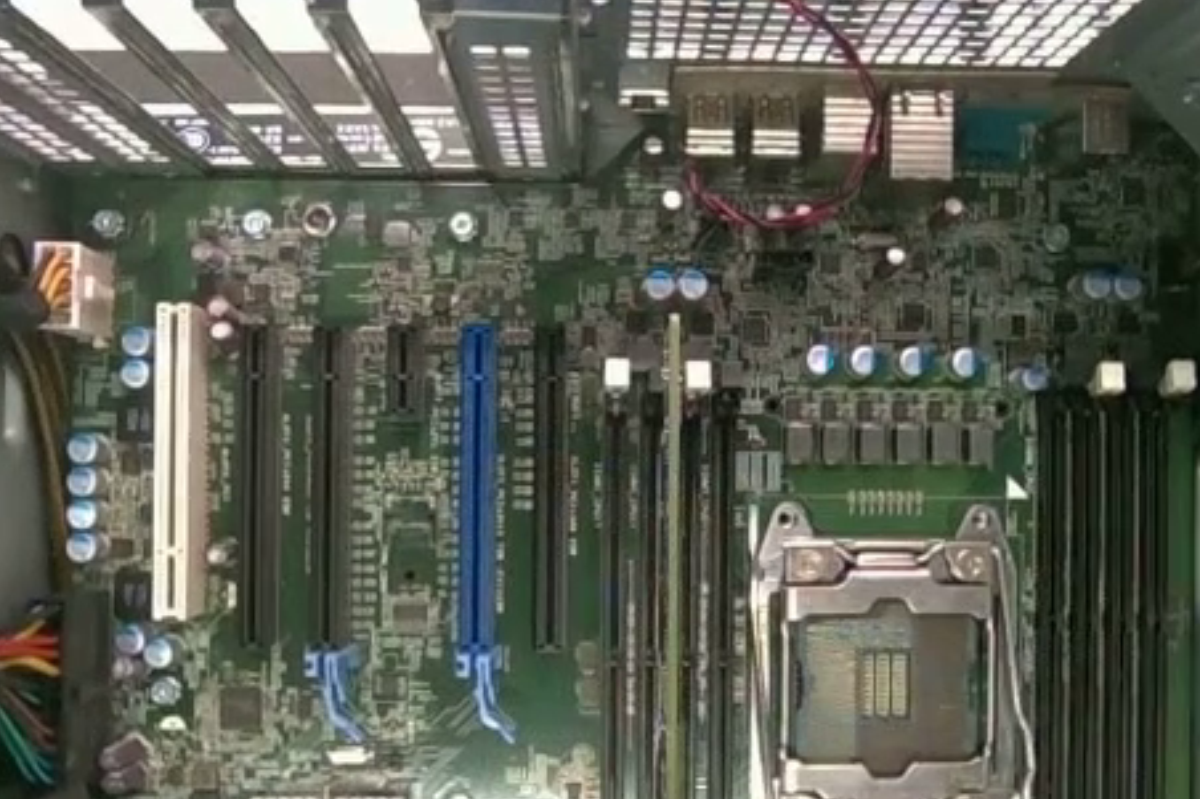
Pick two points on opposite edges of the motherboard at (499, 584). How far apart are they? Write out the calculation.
True span ≈ 30.7 cm
Endpoints: (112, 592), (1190, 570)
Span in the image = √((1190 − 112)² + (592 − 570)²) = 1078 px
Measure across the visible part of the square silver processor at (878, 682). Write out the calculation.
True span ≈ 7.6 cm
Endpoints: (755, 682), (1018, 682)
Span in the image = 1018 − 755 = 263 px
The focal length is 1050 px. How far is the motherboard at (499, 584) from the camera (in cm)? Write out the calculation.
Distance from the camera = focal length × true span / span in the image = 1050 × 30.7 / 1078 = 29.9 cm
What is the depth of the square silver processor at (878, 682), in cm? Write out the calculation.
Distance from the camera = focal length × true span / span in the image = 1050 × 7.6 / 263 = 30.3 cm
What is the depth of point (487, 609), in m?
0.29
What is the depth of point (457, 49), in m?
0.20
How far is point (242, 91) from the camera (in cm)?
23.2
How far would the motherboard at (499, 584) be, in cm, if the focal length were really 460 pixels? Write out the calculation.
Distance from the camera = focal length × true span / span in the image = 460 × 30.7 / 1078 = 13.1 cm
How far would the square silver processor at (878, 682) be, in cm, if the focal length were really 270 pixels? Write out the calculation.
Distance from the camera = focal length × true span / span in the image = 270 × 7.6 / 263 = 7.8 cm
